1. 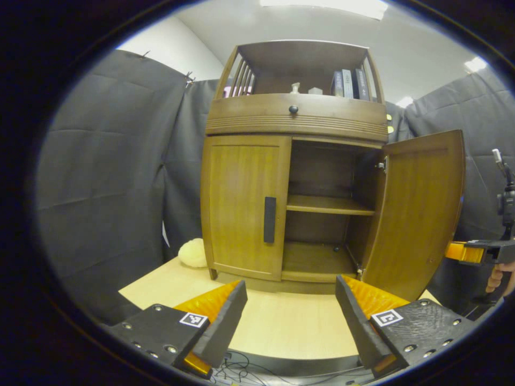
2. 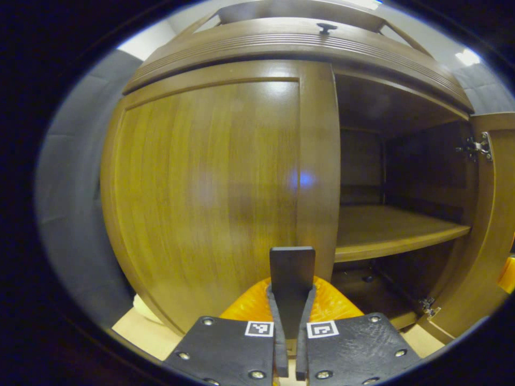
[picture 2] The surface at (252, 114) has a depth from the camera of 138 millimeters.
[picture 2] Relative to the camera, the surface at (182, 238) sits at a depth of 157 millimeters.
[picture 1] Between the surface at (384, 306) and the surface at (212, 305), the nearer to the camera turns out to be the surface at (384, 306).
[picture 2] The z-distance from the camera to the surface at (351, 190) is 452 millimeters.
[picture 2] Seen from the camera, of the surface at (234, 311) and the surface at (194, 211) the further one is the surface at (194, 211).
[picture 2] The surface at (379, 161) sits 428 millimeters from the camera.
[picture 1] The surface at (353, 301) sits 80 millimeters from the camera.
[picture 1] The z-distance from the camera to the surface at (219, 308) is 90 millimeters.
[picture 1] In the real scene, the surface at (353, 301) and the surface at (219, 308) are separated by 91 millimeters, point to point.
